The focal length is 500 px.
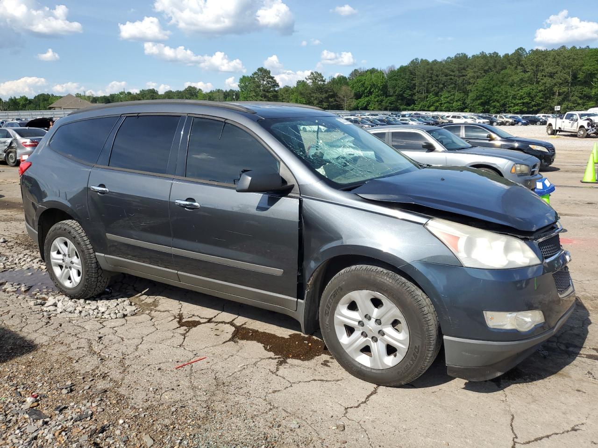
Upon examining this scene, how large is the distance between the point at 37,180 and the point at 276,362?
3134 mm

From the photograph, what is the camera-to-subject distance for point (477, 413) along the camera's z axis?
296 centimetres

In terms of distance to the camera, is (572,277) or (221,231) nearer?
(221,231)

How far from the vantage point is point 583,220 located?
8156 millimetres

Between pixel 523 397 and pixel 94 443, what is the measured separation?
2.55m

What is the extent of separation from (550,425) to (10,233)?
25.7 ft

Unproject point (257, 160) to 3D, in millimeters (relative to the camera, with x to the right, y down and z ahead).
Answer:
(-306, -471, 3680)

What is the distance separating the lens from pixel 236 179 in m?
3.73

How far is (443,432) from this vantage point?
2.77 m

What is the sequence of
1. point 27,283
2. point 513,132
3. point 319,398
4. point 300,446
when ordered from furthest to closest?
point 513,132
point 27,283
point 319,398
point 300,446

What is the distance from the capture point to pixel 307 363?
11.8 feet

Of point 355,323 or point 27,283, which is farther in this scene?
point 27,283

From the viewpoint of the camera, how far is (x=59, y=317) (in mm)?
4508

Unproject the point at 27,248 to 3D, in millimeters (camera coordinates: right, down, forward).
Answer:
(-3779, 342, 6938)

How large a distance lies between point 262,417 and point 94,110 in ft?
11.3

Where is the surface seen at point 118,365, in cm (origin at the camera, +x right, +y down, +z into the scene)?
(-129, 102, 357)

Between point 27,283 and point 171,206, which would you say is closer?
point 171,206

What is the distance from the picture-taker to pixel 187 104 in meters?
4.17

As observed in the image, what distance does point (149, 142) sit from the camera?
4.25 metres

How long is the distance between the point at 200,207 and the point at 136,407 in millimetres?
1481

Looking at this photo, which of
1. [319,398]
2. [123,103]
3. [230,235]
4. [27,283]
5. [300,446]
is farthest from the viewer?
[27,283]

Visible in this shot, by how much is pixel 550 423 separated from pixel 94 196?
389 centimetres

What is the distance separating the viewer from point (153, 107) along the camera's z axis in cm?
436
